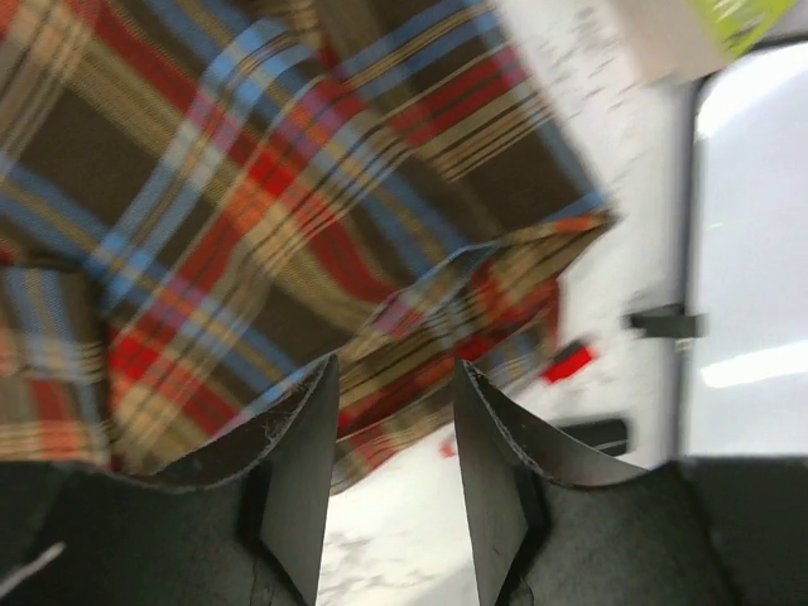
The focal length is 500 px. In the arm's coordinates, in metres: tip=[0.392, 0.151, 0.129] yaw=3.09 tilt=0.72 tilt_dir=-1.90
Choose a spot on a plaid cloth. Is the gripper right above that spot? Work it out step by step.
Plaid cloth: at (250, 190)
Going straight down, the gripper lands at: (361, 327)
Offset right in the picture ≈ -0.043 m
Offset up in the picture ≈ 0.058 m
Picture right, in the arm's axes = (cos(yaw), sin(yaw)) = (cos(3.09), sin(3.09)) = (-0.999, 0.052)
Picture up, in the arm's axes = (-sin(yaw), cos(yaw)) = (-0.052, -0.999)
Move = offset right * picture right + offset up * picture up = -0.043 * (-0.999, 0.052) + 0.058 * (-0.052, -0.999) = (0.040, -0.060) m
Goal = tip + move = (0.392, 0.151) + (0.040, -0.060) = (0.432, 0.091) m
Distance to move = sqrt(0.040^2 + (-0.060)^2) = 0.072 m
Lined up (within 0.02 m)? 0.072 >= 0.02, so no
